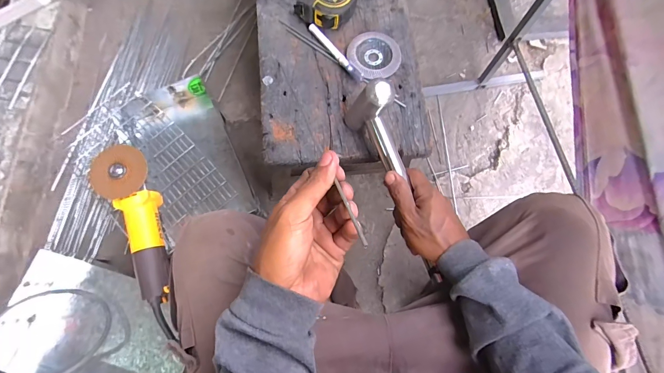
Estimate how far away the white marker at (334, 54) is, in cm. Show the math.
Opposite edges: (309, 24), (361, 81)
Real size across the view ≈ 11.8 cm
Apparent size = sqrt((361 - 309)^2 + (81 - 24)^2) = 77 px
Focal length ≈ 330 px
Depth = focal length * real size / apparent size = 330 * 11.8 / 77 = 50.6 cm
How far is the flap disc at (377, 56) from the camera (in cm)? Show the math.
Opposite edges: (345, 54), (401, 54)
Real size across the view ≈ 8.6 cm
Apparent size = 401 - 345 = 56 px
Depth = focal length * real size / apparent size = 330 * 8.6 / 56 = 50.7 cm
